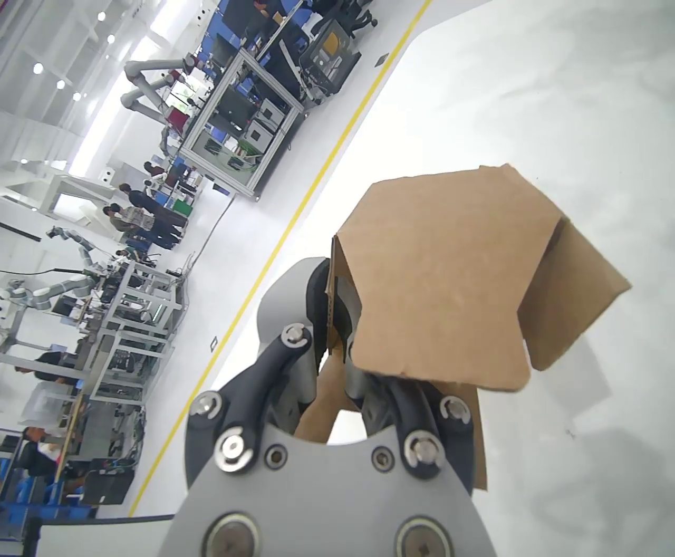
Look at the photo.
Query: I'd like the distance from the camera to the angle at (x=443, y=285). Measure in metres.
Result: About 0.08 m.
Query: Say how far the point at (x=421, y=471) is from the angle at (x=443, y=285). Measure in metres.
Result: My estimate is 0.05 m.
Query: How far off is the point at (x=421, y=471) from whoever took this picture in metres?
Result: 0.05 m, roughly.
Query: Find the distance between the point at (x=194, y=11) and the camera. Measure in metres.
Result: Its depth is about 4.34 m.
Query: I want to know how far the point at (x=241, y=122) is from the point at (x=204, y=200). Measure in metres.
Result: It comes to 2.97 m.
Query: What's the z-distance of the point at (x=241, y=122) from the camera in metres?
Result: Estimated at 2.97 m.
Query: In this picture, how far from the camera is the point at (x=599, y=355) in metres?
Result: It's roughly 0.15 m from the lens.
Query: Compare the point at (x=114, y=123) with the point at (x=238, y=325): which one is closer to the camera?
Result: It's the point at (x=238, y=325).
